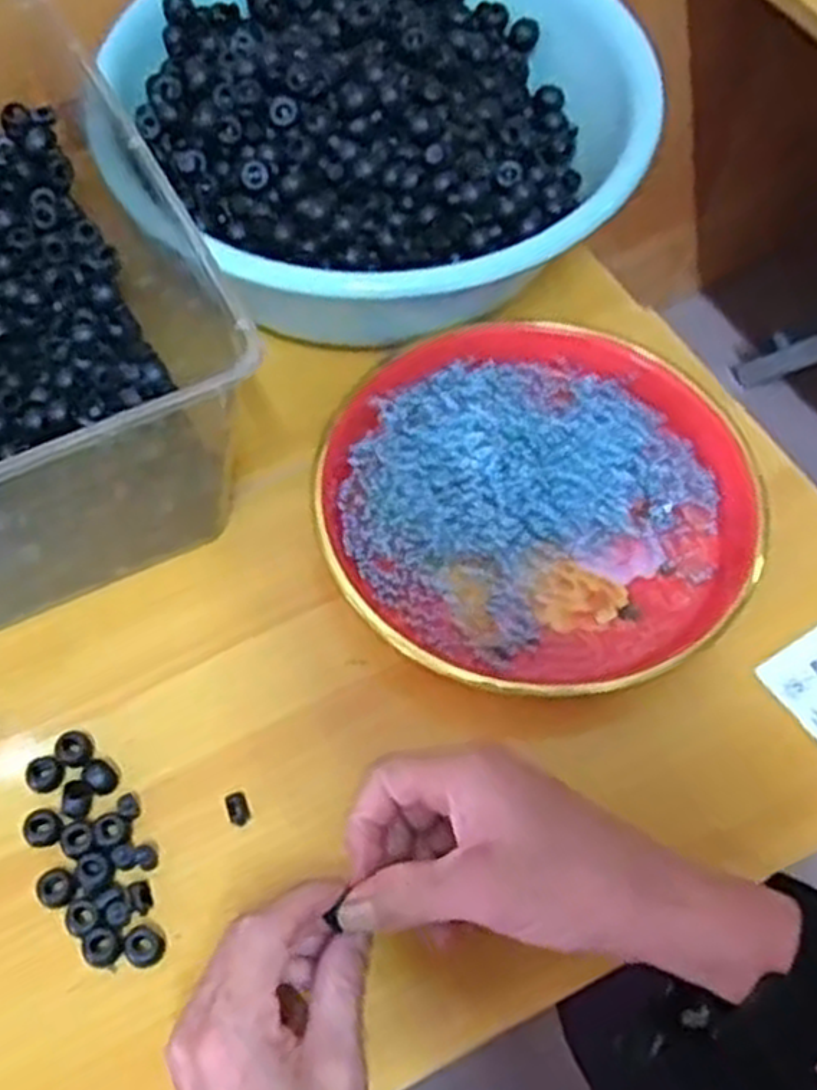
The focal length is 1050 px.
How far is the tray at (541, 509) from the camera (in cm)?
55.1
